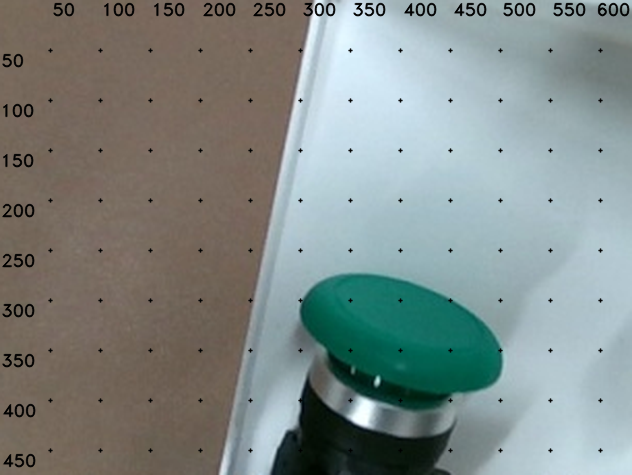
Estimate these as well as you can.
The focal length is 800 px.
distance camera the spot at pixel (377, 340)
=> 15.1 cm.
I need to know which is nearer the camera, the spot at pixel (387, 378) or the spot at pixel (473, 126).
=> The spot at pixel (387, 378).
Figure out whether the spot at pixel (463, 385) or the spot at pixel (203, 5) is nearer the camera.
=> The spot at pixel (463, 385).
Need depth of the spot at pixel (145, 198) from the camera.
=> 25.3 cm.
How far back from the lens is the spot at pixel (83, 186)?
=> 25.4 cm.
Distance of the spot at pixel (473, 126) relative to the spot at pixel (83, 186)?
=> 12.9 cm.
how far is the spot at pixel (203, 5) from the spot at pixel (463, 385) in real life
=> 14.2 cm.
